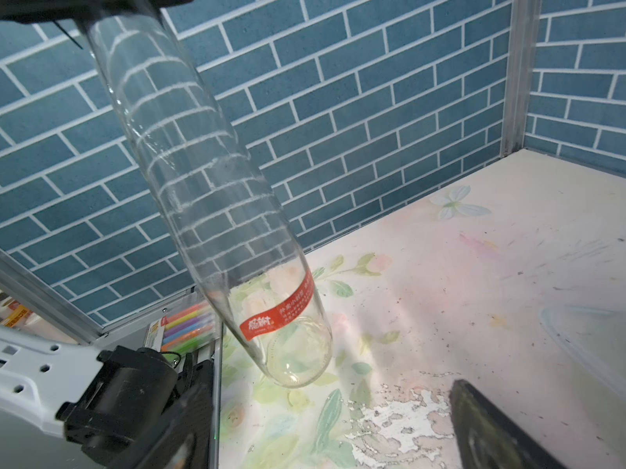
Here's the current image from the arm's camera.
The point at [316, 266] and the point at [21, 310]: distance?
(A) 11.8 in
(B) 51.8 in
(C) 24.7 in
(C) 24.7 in
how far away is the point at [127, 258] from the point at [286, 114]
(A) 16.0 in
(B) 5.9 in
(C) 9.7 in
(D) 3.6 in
(A) 16.0 in
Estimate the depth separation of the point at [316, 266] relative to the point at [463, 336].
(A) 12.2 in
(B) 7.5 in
(B) 7.5 in
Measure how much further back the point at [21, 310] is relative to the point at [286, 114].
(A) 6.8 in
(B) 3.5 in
(B) 3.5 in
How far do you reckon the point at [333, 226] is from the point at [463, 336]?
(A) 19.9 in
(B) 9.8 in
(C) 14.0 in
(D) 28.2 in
(C) 14.0 in
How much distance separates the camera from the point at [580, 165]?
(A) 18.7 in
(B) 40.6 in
(A) 18.7 in
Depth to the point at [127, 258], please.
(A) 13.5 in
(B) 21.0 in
(B) 21.0 in
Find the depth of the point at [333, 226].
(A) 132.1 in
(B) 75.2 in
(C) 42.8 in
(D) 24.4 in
(D) 24.4 in
